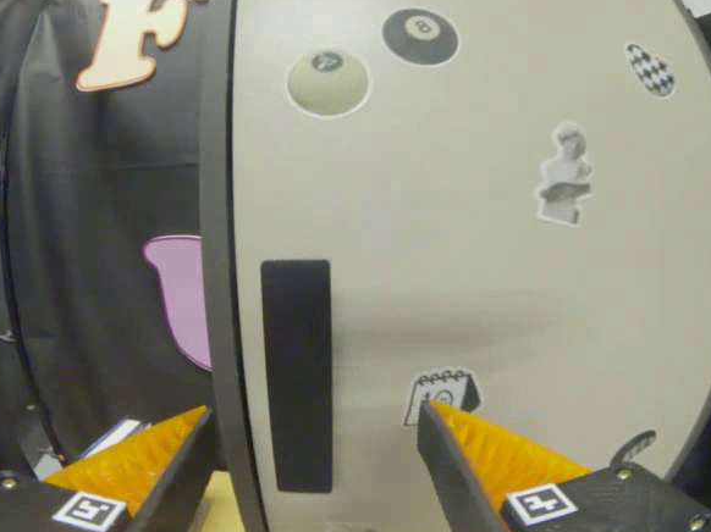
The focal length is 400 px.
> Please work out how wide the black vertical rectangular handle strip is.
1.3 inches
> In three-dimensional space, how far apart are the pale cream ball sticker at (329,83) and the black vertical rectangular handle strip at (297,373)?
6.7 inches
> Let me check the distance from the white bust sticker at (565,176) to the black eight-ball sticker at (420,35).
4.6 inches
